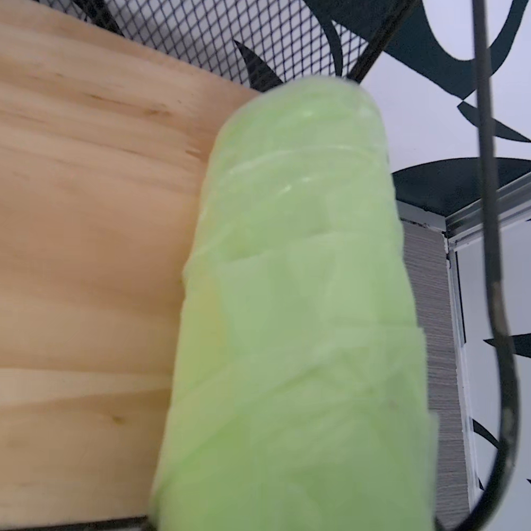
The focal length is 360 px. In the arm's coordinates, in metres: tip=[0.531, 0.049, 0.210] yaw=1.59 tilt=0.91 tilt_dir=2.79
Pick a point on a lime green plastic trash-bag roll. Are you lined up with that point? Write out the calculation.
Lime green plastic trash-bag roll: at (313, 312)
Going straight down, the gripper lands at: (271, 471)
Offset right in the image ≈ -0.013 m (as if seen from straight overhead; perspective puts the point's pixel right of the landing spot)
Offset up in the image ≈ 0.033 m
Image right, in the arm's axes = (cos(yaw), sin(yaw)) = (cos(1.59), sin(1.59)) = (-0.019, 1.000)
Image up, in the arm's axes = (-sin(yaw), cos(yaw)) = (-1.000, -0.019)
Move = offset right × image right + offset up × image up = -0.013 × (-0.019, 1.000) + 0.033 × (-1.000, -0.019) = (-0.033, -0.014) m
Goal = tip + move = (0.531, 0.049) + (-0.033, -0.014) = (0.498, 0.035) m
Length of the move = √((-0.033)² + (-0.014)²) = 0.036 m
Lined up (within 0.02 m)? 0.036 ≥ 0.02, so no
